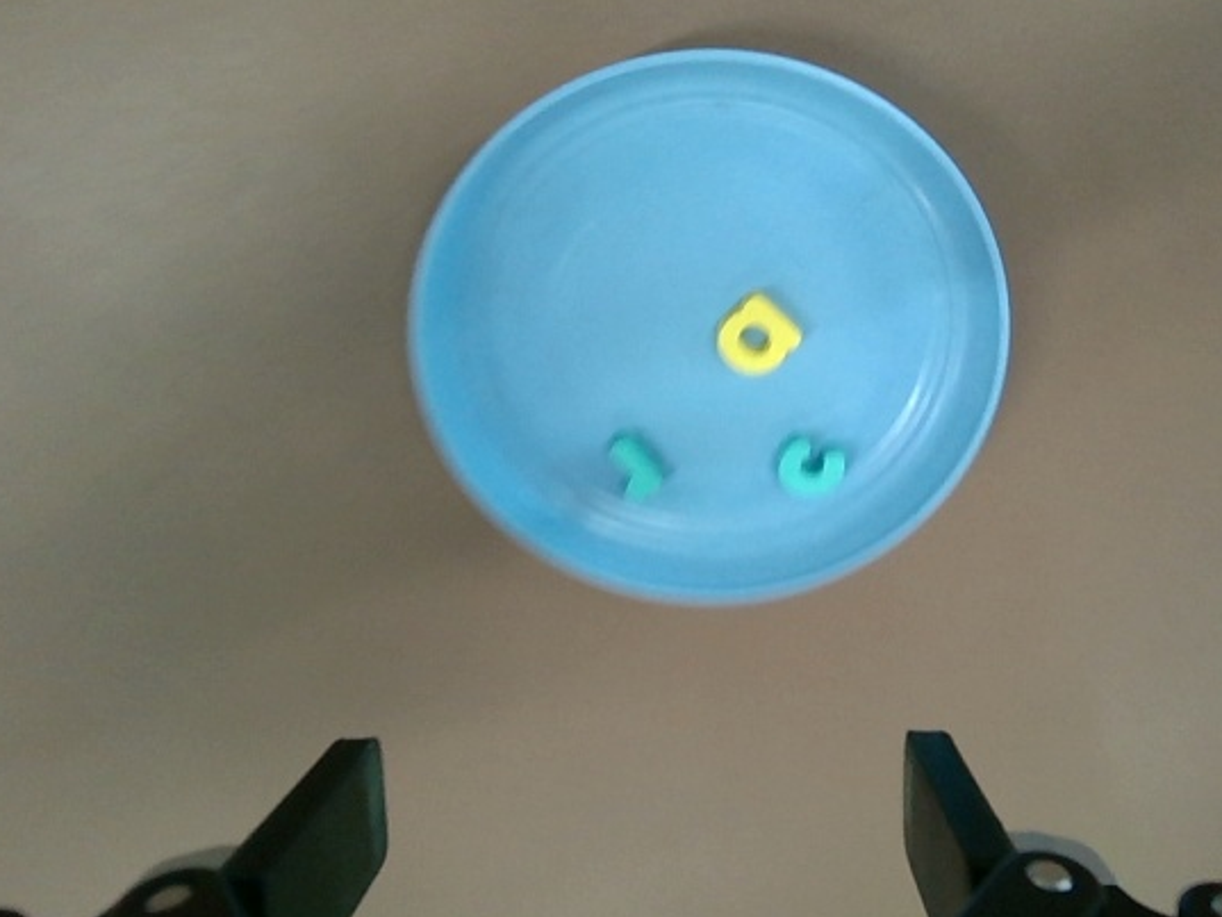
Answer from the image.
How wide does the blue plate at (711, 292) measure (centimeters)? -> Roughly 19.6 centimeters.
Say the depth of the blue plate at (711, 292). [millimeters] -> Maybe 302 millimeters.
